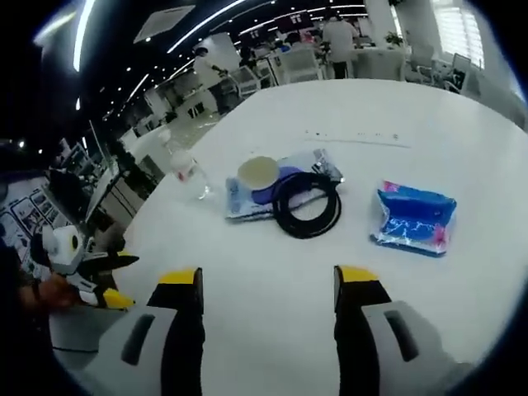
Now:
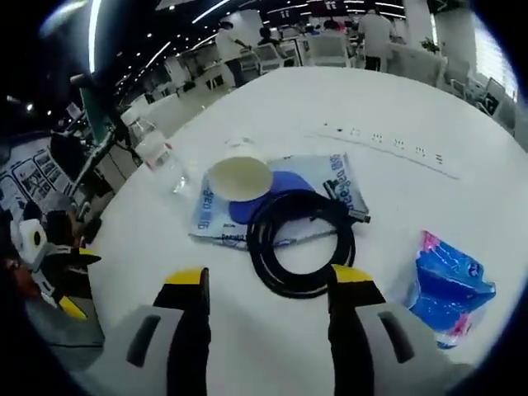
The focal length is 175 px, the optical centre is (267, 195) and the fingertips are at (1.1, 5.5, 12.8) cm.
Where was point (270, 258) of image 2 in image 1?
[289, 217]
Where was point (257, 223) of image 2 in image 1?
[275, 200]
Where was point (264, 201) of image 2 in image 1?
[276, 185]
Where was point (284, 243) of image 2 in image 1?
[295, 207]
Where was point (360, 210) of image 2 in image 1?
[338, 176]
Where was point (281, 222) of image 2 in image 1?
[291, 195]
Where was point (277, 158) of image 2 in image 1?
[278, 159]
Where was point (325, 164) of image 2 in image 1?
[311, 156]
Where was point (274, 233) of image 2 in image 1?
[287, 203]
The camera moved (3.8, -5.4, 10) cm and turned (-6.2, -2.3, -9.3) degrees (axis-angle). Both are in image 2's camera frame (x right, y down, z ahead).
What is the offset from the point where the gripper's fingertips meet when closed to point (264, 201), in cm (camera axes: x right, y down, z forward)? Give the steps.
Match in image 1: (276, 185)
Lens distortion: small
Without the rotation = (276, 185) rotated by (6.2, 2.3, 9.3) degrees = (286, 168)
Disparity in y = 168 - 201 = -33 px
Pixels from centre = 168 - 195 = -27 px
Depth = (focal length * move down - pixels from centre * move ahead) / disparity = (175 * (-5.4) - (-27) * 10) / (-33) = (-945 - (-270)) / (-33) = -675 / (-33) = 20.5 cm
Right of the camera = (x - centre x) * depth / focal length = (264 - 267) * 20.5 / 175 = -0.4 cm
Down from the camera = (y - centre y) * depth / focal length = (201 - 195) * 20.5 / 175 = 0.7 cm
Offset = (right, down, depth) - fingertips = (-0.4, 0.7, 20.5) - (1.1, 5.5, 12.8) = (-1.5, -4.8, 7.7) cm
Between the fingers? no
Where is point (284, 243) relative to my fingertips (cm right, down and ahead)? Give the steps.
Match in image 1: (295, 207)
Lens distortion: small
Without the rotation = (295, 207) rotated by (6.2, 2.3, 9.3) degrees = (301, 193)
Disparity in y = 193 - 243 = -50 px
Pixels from centre = 193 - 195 = -2 px
Depth = (focal length * move down - pixels from centre * move ahead) / disparity = (175 * (-5.4) - (-2) * 10) / (-50) = (-945 - (-20)) / (-50) = -925 / (-50) = 18.5 cm
Right of the camera ≈ 1.9 cm
Down from the camera ≈ 5.3 cm
Offset = (right, down, depth) - fingertips = (1.9, 5.3, 18.5) - (1.1, 5.5, 12.8) = (0.8, -0.2, 5.7) cm
Between the fingers? no
